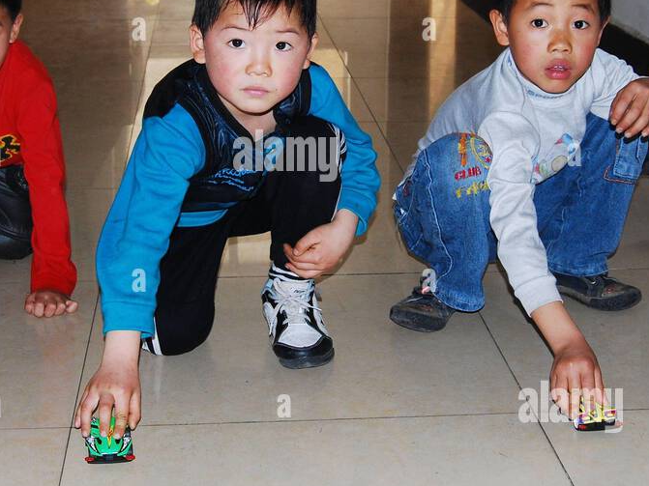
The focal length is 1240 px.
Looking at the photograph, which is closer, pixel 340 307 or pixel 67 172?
pixel 340 307

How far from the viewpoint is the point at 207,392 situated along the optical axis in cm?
171

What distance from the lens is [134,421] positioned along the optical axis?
1444 millimetres

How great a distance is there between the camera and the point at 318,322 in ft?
6.02

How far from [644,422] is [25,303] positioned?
96cm

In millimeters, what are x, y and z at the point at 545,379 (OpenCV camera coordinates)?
(310, 192, 1771)

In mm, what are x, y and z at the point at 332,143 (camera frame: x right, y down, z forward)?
(11, -141, 1758)

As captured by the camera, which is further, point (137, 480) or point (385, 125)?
point (385, 125)

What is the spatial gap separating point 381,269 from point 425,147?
37cm

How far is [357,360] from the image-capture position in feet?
5.98

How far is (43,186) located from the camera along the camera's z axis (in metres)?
1.92

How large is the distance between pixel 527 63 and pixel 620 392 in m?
0.48

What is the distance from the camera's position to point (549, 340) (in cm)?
159

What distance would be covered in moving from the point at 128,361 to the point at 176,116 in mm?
344

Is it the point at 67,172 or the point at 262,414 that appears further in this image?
the point at 67,172

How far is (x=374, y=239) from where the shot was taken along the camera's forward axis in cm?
233

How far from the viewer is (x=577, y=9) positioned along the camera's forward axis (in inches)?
67.4

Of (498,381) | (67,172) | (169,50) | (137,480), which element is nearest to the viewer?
(137,480)

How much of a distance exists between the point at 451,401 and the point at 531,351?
22 centimetres

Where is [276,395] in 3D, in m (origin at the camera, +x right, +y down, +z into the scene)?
(-0.07, 0.21, 1.70)

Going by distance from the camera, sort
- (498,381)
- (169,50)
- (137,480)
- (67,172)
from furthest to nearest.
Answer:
1. (169,50)
2. (67,172)
3. (498,381)
4. (137,480)

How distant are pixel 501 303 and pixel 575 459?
0.52 meters

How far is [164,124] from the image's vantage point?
5.27 ft
